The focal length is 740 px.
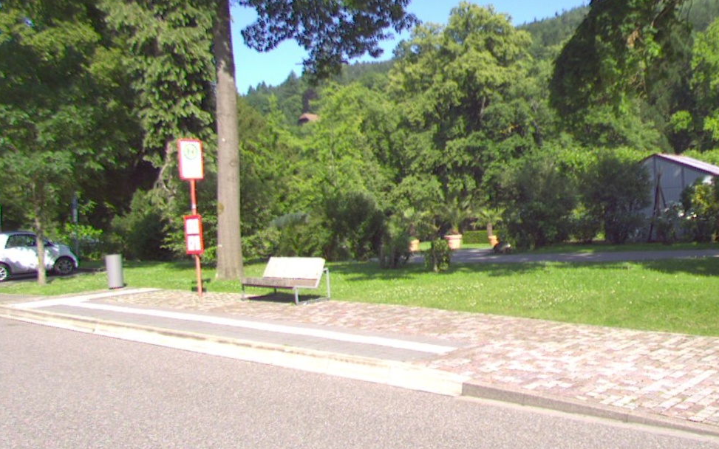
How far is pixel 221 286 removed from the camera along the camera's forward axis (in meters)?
17.4

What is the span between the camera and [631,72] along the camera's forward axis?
40.6 ft

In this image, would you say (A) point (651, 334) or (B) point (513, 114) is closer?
(A) point (651, 334)

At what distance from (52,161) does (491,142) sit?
5511cm

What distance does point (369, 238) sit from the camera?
23035mm

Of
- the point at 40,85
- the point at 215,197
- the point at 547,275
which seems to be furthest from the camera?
the point at 40,85

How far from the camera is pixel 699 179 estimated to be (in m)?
26.4

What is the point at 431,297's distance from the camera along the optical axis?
41.2ft

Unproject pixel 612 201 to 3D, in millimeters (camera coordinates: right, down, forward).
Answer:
(9519, -837, 26722)

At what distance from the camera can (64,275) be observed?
1042 inches

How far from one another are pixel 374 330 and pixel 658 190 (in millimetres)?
22776

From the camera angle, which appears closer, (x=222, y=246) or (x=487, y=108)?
(x=222, y=246)

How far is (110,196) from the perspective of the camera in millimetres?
51838

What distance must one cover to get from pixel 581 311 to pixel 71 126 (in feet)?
52.6

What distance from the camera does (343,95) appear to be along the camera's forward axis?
42.1 meters

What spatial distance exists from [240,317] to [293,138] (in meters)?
33.0

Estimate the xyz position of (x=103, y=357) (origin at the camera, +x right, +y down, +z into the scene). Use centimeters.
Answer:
(-333, 171, 1039)

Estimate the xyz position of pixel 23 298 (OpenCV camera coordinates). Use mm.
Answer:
(-8006, 1745, 19272)

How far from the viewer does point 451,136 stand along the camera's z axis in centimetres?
7503

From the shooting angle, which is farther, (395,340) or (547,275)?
(547,275)

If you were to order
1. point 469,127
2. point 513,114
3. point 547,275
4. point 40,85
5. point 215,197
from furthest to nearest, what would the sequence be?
1. point 469,127
2. point 513,114
3. point 40,85
4. point 215,197
5. point 547,275

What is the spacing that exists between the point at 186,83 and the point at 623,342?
37778 millimetres

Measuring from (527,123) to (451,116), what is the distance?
9.21 m
